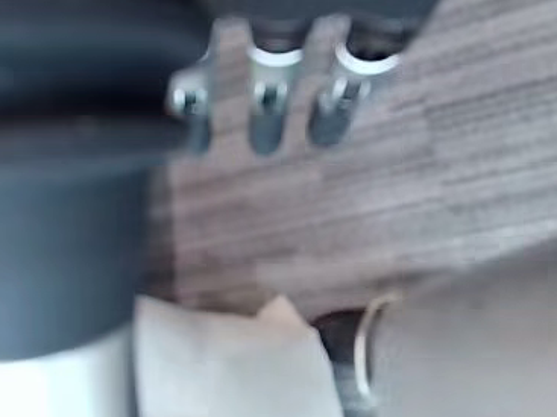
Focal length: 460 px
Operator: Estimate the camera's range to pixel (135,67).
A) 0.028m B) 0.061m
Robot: B)
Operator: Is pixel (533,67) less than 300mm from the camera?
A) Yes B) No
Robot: B)
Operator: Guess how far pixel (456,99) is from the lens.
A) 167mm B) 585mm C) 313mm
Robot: B)
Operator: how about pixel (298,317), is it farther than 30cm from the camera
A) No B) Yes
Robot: B)
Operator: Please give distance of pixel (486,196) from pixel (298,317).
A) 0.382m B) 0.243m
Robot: B)
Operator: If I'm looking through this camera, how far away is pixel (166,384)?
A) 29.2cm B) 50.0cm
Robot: A)
